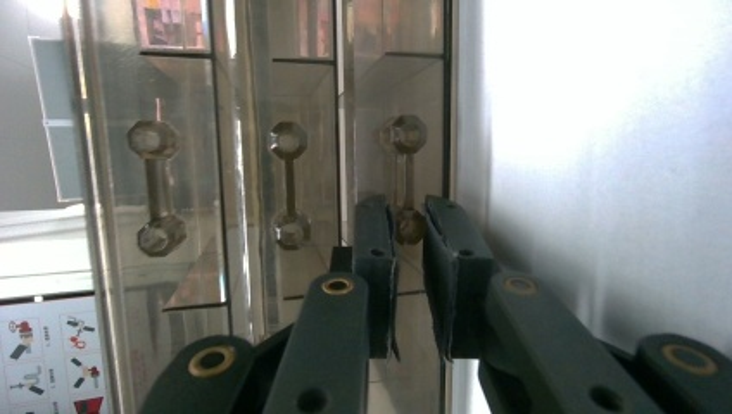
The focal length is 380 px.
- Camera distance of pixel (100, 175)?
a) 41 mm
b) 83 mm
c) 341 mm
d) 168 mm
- b)
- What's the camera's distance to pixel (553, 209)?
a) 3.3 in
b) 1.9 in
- a)
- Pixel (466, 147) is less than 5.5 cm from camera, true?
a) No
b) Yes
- a)
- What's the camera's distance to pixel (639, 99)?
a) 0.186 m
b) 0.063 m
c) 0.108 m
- b)
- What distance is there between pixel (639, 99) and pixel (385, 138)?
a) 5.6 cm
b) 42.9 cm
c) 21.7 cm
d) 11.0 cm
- a)
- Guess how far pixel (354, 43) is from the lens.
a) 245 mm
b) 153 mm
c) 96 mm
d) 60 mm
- c)
